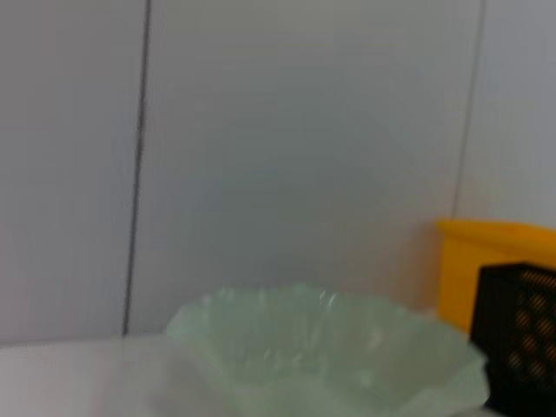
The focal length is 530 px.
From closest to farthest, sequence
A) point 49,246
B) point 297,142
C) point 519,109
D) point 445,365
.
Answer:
point 445,365, point 49,246, point 297,142, point 519,109

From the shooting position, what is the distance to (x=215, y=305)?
17.37 inches

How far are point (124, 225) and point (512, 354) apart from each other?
12.72 inches

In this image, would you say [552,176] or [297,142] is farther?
[552,176]

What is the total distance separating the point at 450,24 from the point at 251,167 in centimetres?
29.7

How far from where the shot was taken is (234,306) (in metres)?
0.449

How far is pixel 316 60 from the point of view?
20.47 inches

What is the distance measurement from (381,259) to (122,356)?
12.01 inches

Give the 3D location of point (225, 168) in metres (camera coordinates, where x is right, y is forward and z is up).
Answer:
(-0.043, 0.490, 0.039)

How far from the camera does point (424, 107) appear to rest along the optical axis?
0.602m

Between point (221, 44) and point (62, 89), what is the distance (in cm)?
13.9

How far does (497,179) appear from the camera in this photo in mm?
686

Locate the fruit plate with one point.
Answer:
(330, 351)

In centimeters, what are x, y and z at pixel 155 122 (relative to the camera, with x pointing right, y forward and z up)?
(-9.9, 45.4, 7.6)

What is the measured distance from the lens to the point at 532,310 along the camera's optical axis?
0.373 meters

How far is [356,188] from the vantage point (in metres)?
0.569

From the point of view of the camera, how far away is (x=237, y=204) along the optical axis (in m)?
0.501

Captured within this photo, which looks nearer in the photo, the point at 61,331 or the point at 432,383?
the point at 432,383
